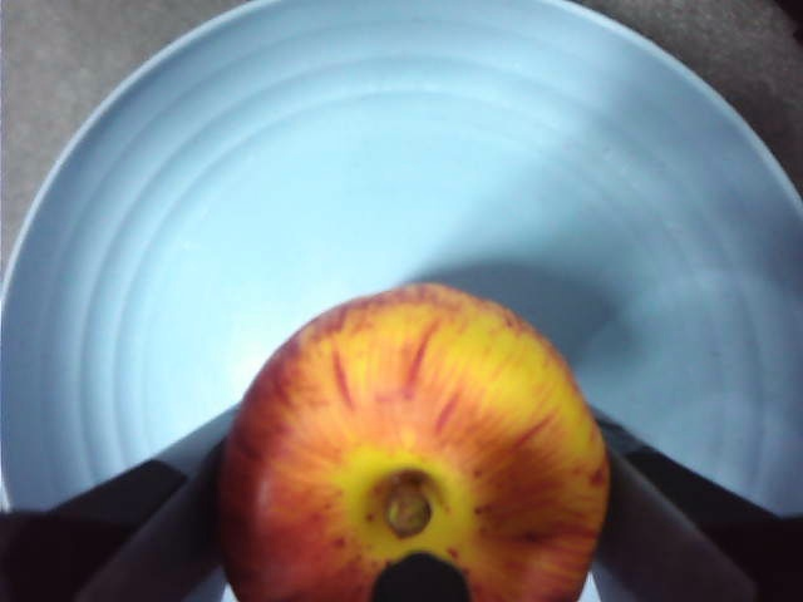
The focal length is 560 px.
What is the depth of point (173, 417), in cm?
15.4
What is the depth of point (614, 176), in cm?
13.3
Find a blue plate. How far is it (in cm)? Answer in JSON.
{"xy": [314, 153], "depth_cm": 14.5}
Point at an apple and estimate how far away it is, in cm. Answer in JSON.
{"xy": [417, 423], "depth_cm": 8.2}
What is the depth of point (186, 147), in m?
0.14
